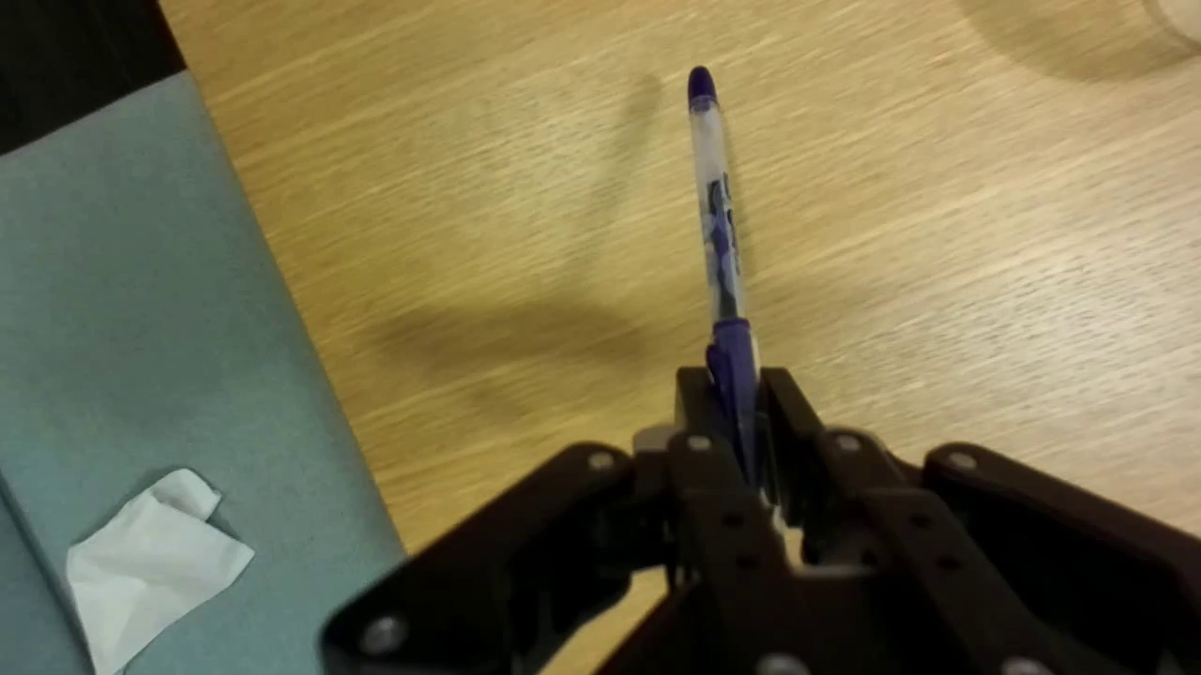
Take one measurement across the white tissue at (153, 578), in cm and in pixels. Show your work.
Real size ≈ 9.5 cm
Edge pixels: (109, 521), (182, 616)
Size in pixels = √((182 - 109)² + (616 - 521)²) = 120 px
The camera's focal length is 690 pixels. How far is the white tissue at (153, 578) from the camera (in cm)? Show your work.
Depth = focal length × real size / size in pixels = 690 × 9.5 / 120 = 54.6 cm
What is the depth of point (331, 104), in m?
0.24
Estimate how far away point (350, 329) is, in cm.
24.7
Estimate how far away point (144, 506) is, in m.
0.54
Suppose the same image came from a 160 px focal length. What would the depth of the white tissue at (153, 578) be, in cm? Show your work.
Depth = focal length × real size / size in pixels = 160 × 9.5 / 120 = 12.7 cm
